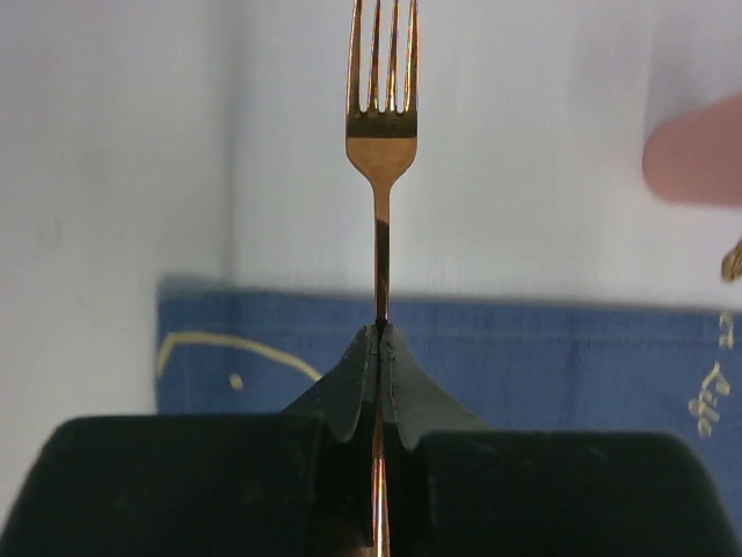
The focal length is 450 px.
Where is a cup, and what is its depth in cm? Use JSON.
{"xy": [698, 152], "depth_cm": 25.2}
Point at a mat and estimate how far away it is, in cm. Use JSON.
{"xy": [557, 360], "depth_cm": 30.5}
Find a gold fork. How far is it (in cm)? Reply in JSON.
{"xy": [382, 128], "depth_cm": 14.2}
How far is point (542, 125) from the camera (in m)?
0.29
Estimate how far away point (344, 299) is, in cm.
27.3
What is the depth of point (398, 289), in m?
0.28
